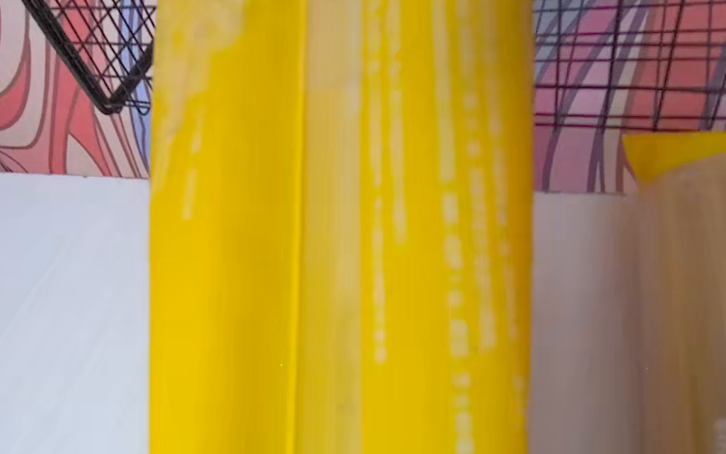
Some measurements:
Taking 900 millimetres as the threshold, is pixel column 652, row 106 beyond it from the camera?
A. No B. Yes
A
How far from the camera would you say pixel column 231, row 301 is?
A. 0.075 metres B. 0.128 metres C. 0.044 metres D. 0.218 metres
A
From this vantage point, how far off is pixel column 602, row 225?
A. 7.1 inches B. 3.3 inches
A
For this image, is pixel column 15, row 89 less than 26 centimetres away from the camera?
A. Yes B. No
B
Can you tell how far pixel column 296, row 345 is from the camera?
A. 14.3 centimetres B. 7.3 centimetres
B
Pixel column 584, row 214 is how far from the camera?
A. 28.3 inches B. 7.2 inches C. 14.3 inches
B
